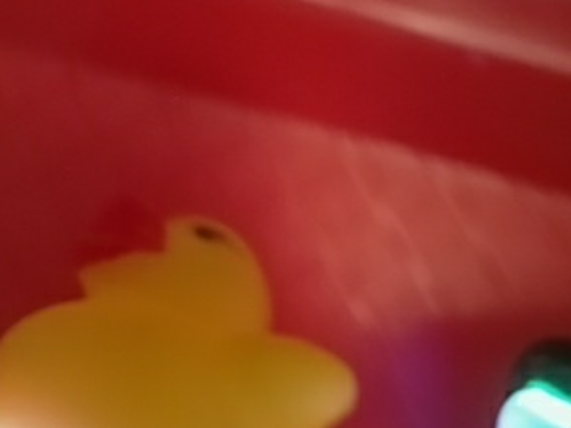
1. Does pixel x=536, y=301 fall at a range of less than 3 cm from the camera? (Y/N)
N
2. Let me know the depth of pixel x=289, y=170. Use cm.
8.5 cm
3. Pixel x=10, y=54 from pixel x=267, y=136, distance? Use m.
0.036 m
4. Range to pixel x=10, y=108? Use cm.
8.5 cm
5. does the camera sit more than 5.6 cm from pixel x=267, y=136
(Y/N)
Y
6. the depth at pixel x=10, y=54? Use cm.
8.5 cm
